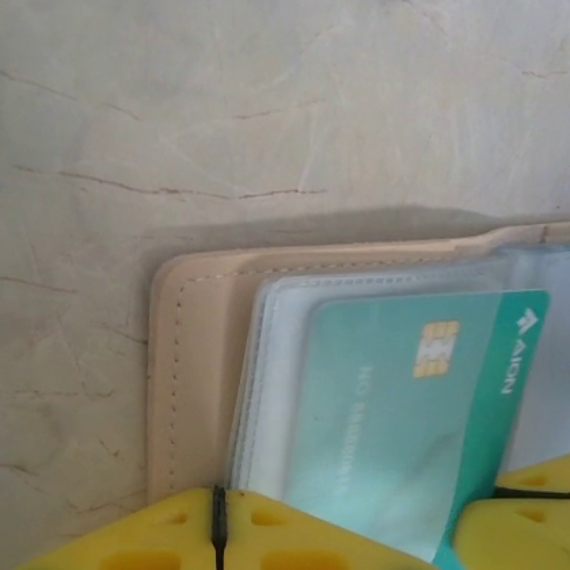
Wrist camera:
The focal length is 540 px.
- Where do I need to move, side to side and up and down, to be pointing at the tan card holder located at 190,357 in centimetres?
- Left 0.5 cm / up 3.0 cm
